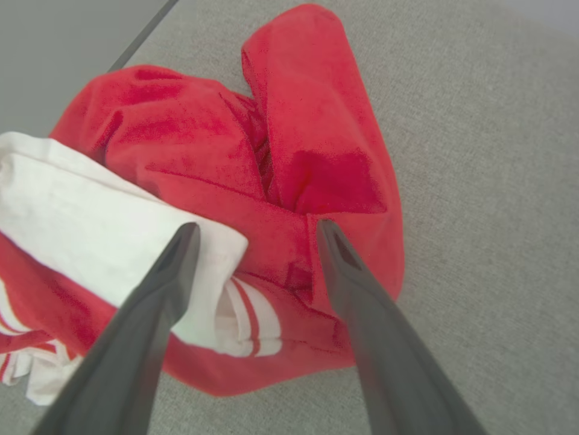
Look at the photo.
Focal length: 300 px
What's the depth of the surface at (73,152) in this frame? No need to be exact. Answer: 0.13 m
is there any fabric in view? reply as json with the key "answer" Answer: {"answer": "yes"}
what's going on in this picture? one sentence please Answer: a dark two-fingered gripper is over a crumpled red piece of clothing with white parts, lying on a grey surface.
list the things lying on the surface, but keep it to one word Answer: clothing
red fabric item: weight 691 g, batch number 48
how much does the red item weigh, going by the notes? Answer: it weighs 691 g.
